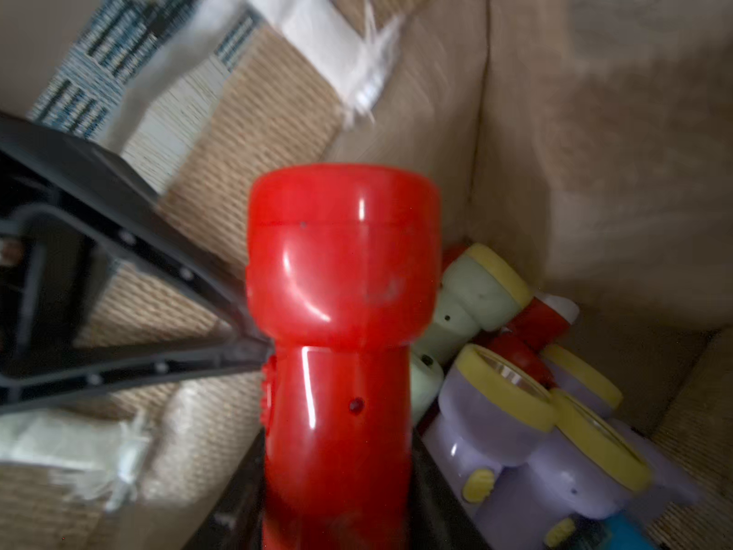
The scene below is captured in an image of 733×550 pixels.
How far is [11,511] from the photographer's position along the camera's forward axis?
73mm

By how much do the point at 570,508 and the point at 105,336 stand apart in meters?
0.198

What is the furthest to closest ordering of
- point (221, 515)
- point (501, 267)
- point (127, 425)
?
1. point (501, 267)
2. point (127, 425)
3. point (221, 515)

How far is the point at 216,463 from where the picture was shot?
0.101m

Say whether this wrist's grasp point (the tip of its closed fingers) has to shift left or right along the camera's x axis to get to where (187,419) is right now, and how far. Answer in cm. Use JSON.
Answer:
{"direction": "left", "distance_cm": 4.8}

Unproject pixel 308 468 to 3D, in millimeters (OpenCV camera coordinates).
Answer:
(-13, 40, 69)

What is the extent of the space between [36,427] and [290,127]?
101 millimetres

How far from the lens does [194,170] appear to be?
77 millimetres

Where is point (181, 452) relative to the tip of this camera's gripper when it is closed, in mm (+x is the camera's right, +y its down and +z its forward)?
(-51, 4, 0)

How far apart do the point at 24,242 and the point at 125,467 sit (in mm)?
66

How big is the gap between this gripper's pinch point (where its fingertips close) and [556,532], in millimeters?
129

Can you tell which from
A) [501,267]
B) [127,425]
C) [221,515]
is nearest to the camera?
[221,515]

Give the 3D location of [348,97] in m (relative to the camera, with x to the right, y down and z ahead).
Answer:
(-0.005, -0.045, 0.084)

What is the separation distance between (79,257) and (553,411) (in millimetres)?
191

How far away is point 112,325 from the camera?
7.8 centimetres

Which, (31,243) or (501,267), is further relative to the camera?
(501,267)

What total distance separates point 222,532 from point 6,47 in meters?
0.494

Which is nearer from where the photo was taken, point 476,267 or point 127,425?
point 127,425

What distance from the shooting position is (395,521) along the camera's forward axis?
71mm

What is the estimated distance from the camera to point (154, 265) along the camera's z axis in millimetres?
73

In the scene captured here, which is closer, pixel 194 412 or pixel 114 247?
pixel 114 247

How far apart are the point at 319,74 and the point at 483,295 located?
134 mm

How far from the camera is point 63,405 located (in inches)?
3.03

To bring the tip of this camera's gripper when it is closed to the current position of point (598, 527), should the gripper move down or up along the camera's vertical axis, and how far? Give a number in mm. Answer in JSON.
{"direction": "down", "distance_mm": 60}

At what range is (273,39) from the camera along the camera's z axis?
0.076m

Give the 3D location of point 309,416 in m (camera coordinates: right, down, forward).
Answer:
(-0.013, 0.030, 0.070)

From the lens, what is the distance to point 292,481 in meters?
0.068
